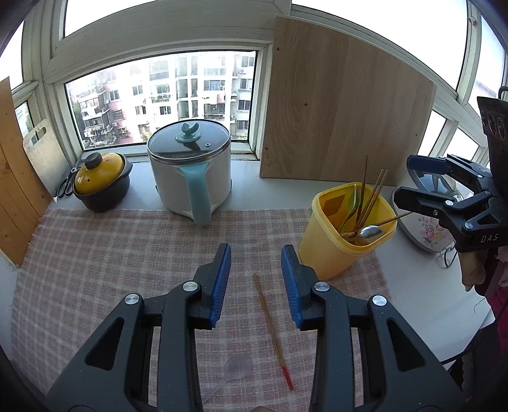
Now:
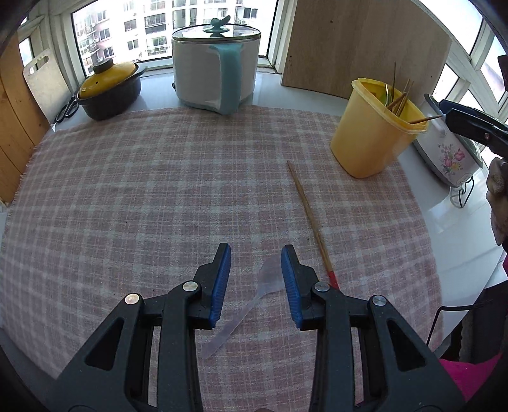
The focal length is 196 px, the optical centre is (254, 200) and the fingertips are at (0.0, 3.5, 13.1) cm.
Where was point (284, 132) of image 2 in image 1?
[254, 240]
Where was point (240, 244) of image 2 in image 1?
[210, 345]
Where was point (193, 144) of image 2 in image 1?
[174, 255]
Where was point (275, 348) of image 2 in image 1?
out of view
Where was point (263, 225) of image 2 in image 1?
[229, 331]
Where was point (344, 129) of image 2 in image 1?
[307, 242]
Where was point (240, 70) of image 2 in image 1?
[206, 191]
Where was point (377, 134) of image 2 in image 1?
[331, 256]
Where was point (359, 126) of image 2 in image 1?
[317, 245]
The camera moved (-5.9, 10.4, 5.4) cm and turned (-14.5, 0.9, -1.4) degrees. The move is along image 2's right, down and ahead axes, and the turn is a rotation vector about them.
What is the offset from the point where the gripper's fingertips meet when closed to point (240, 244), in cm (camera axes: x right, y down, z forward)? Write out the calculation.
In image 1: (210, 345)
Lens distortion: too large to triangulate
Depth by eye ≈ 22.9 cm
Right of the camera = (x − centre x) × depth ÷ focal length = (240 − 254) × 22.9 ÷ 196 = -1.6 cm
Down from the camera = (y − centre y) × depth ÷ focal length = (244 − 200) × 22.9 ÷ 196 = 5.1 cm
Offset = (right, down, depth) − fingertips = (-1.6, 5.1, 22.9) − (0.0, 3.5, 13.1) = (-1.6, 1.6, 9.8) cm
Would closing now pinch that exact spot? no
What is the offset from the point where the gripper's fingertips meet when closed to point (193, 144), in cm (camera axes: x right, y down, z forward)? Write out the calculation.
In image 1: (174, 255)
Lens distortion: too large to triangulate
Depth by eye ≈ 29.6 cm
Right of the camera ≈ -9.9 cm
Down from the camera ≈ -9.0 cm
Offset = (right, down, depth) − fingertips = (-9.9, -9.0, 29.6) − (0.0, 3.5, 13.1) = (-9.9, -12.5, 16.5) cm
Would closing now pinch that exact spot? no
